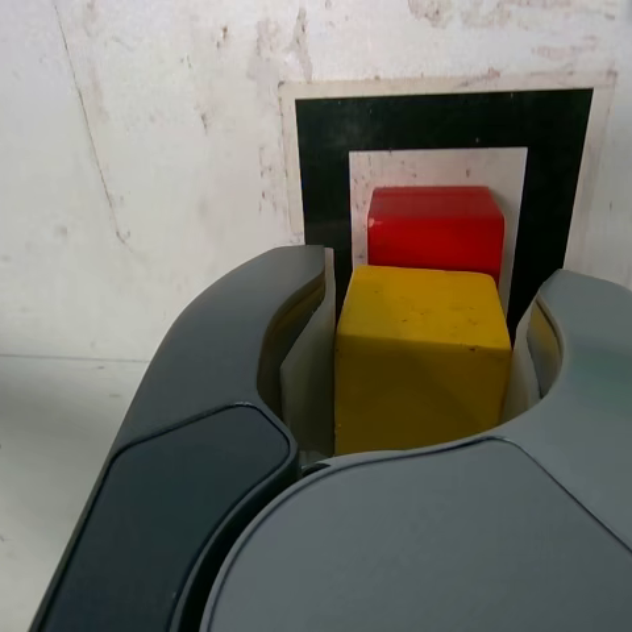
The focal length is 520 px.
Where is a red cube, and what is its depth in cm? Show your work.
Position in the image: (436, 227)
Opposite edges: (368, 216), (506, 238)
Size in the image = √((506 - 368)² + (238 - 216)²) = 140 px
Actual size ≈ 4.0 cm
Distance from the camera = focal length × actual size / size in the image = 520 × 4.0 / 140 = 14.9 cm
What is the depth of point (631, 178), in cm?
17.2
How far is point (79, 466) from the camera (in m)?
0.28
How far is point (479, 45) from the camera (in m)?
0.16
